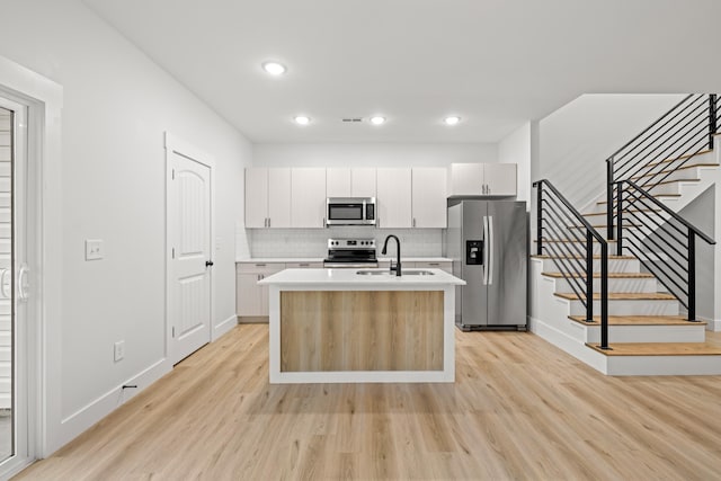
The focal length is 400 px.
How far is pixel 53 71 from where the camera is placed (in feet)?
7.22

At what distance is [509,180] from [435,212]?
1.10 meters

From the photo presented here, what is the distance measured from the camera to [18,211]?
2.08 meters

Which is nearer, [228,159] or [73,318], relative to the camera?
[73,318]

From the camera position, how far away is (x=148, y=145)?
3.18m

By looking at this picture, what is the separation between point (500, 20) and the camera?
265 centimetres

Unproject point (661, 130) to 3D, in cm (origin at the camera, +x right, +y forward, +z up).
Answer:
(425, 571, 156)

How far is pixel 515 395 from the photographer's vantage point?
116 inches

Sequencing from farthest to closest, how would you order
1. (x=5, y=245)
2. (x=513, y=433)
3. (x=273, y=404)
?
(x=273, y=404)
(x=513, y=433)
(x=5, y=245)

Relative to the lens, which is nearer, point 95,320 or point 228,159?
point 95,320

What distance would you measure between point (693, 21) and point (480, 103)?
1.88 meters

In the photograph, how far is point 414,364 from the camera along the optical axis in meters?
3.24

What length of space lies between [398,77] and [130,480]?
3.42 meters

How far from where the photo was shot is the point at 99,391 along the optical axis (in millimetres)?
2594

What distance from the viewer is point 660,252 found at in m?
5.49

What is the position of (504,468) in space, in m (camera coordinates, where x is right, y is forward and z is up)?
(0.72, 2.03, -1.14)

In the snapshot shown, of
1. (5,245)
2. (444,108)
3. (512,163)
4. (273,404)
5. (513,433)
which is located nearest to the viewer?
(5,245)

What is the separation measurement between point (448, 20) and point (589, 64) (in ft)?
4.81

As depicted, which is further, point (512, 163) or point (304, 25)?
point (512, 163)

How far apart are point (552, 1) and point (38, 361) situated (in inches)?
139

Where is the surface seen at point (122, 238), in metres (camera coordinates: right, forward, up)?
(-1.68, 2.86, 0.02)

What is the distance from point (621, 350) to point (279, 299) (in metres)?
2.93

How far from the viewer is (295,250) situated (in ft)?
20.4
